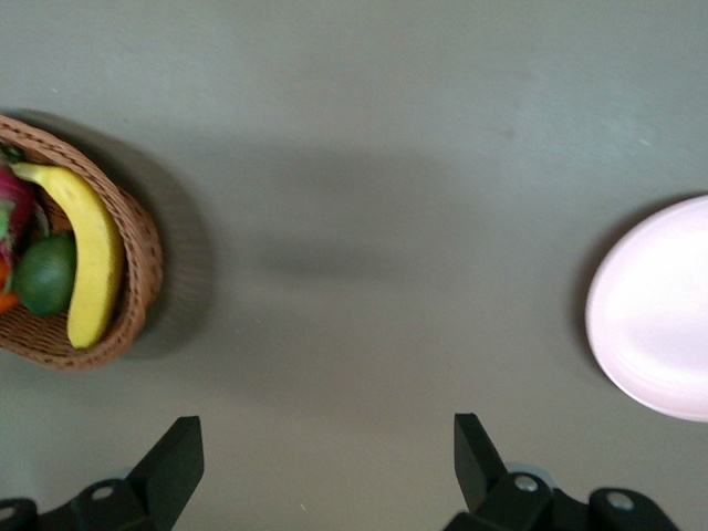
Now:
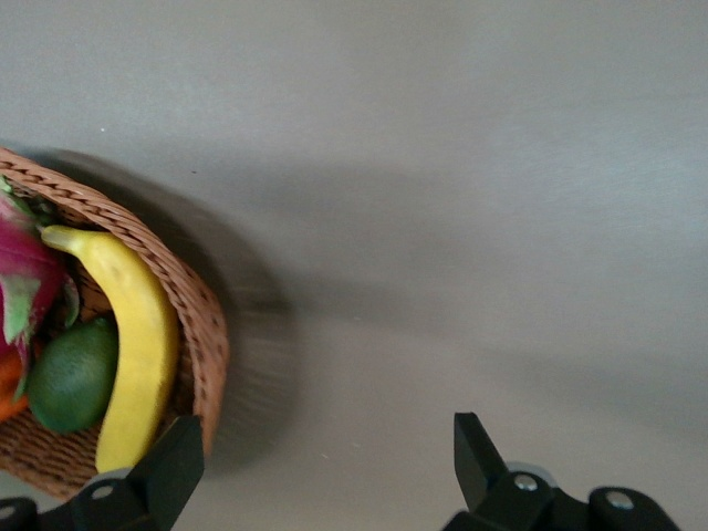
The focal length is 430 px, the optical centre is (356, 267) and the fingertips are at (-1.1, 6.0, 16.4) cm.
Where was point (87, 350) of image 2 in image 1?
[55, 251]
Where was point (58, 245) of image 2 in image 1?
[25, 176]
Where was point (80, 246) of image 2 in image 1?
[41, 176]
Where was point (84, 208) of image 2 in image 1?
[40, 146]
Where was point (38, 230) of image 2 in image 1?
[9, 166]
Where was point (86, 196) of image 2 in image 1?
[41, 137]
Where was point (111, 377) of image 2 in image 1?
[73, 273]
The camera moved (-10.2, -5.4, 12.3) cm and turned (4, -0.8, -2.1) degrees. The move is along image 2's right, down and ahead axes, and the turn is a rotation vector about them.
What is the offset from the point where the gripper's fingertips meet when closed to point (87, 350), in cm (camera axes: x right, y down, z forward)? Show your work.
Match in image 1: (55, 251)
Lens distortion: small
With the camera's turn undone = (55, 251) rotated by (-4, 0.8, 2.1) degrees = (64, 270)
Shift in y = 270 - 350 = -80 px
Pixels from centre = 270 - 267 = 3 px
Depth = (focal length * move down - pixels from centre * move ahead) / shift = (430 * (-5.4) - 3 * 12.3) / (-80) = (-2322 - 36.9) / (-80) = -2358.9 / (-80) = 29.5 cm
Right of the camera: about -18.7 cm
Down from the camera: about 5.8 cm
Offset = (right, down, depth) - fingertips = (-18.7, 5.8, 29.5) - (-1.1, 6.0, 16.4) = (-17.6, -0.2, 13.1) cm
Between the fingers? no
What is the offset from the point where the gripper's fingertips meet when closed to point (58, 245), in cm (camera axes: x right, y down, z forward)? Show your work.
Match in image 1: (25, 176)
Lens distortion: small
With the camera's turn undone = (25, 176) rotated by (-4, 0.8, 2.1) degrees = (42, 196)
Shift in y = 196 - 245 = -49 px
Pixels from centre = 196 - 267 = -71 px
Depth = (focal length * move down - pixels from centre * move ahead) / shift = (430 * (-5.4) - (-71) * 12.3) / (-49) = (-2322 - (-873.3)) / (-49) = -1448.7 / (-49) = 29.6 cm
Right of the camera: about -20.8 cm
Down from the camera: about -1.6 cm
Offset = (right, down, depth) - fingertips = (-20.8, -1.6, 29.6) - (-1.1, 6.0, 16.4) = (-19.7, -7.6, 13.2) cm
Between the fingers? no
